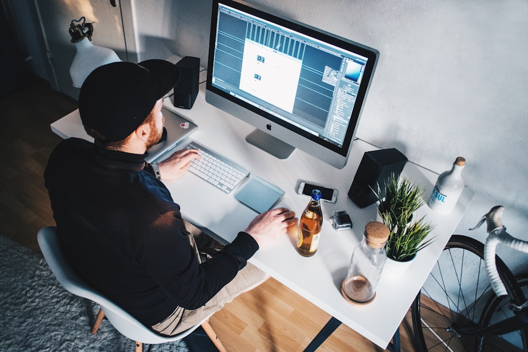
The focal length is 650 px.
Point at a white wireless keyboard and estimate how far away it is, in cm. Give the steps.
Pixel: (216, 169)
Opposite edges: (185, 148), (239, 182)
Span in pixels = √((239 − 185)² + (182 − 148)²) = 64 px
True span ≈ 21.7 cm
Depth = focal length × true span / span in pixels = 650 × 21.7 / 64 = 220.4 cm
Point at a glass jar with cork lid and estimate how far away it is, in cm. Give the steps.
Pixel: (366, 264)
Opposite edges: (354, 302), (380, 222)
Span in pixels = √((380 − 354)² + (302 − 222)²) = 84 px
True span ≈ 24.5 cm
Depth = focal length × true span / span in pixels = 650 × 24.5 / 84 = 189.6 cm
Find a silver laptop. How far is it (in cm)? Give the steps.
Pixel: (172, 134)
Opposite edges: (149, 162), (185, 118)
Span in pixels = √((185 − 149)² + (162 − 118)²) = 57 px
True span ≈ 20.1 cm
Depth = focal length × true span / span in pixels = 650 × 20.1 / 57 = 229.2 cm
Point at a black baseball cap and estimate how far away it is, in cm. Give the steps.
Pixel: (124, 95)
Opposite edges: (82, 120), (175, 65)
Span in pixels = √((175 − 82)² + (120 − 65)²) = 108 px
True span ≈ 28.6 cm
Depth = focal length × true span / span in pixels = 650 × 28.6 / 108 = 172.1 cm
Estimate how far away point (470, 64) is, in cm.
200.2
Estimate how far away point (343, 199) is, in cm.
214.1
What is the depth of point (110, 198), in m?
1.72
